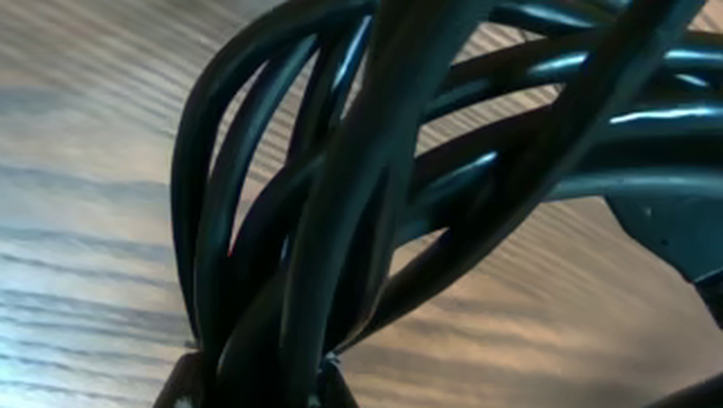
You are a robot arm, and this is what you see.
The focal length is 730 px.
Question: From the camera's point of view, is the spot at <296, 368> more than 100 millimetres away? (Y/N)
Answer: N

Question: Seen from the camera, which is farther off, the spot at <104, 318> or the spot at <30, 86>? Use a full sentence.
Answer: Looking at the spot at <104, 318> and the spot at <30, 86>, the one further back is the spot at <104, 318>.

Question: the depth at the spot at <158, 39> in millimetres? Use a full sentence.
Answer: The spot at <158, 39> sits 180 millimetres from the camera.

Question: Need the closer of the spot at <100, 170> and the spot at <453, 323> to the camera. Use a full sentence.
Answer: The nearer to the camera, of the spot at <100, 170> and the spot at <453, 323>, is the spot at <100, 170>.

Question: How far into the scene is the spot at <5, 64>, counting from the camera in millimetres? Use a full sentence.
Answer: The spot at <5, 64> is at a depth of 166 millimetres.

